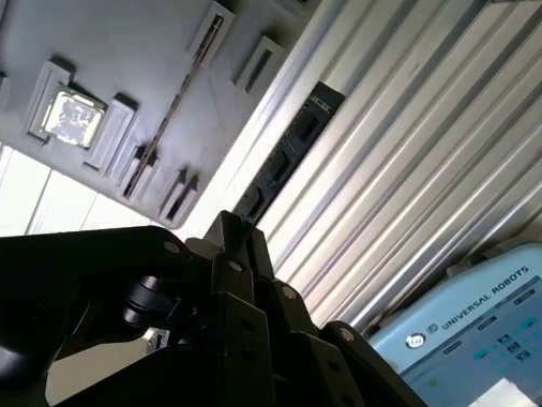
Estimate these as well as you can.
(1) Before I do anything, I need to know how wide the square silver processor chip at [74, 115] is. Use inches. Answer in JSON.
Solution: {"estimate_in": 1.3}
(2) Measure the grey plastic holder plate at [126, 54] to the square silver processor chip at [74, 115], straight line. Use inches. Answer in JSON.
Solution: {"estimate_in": 2.2}
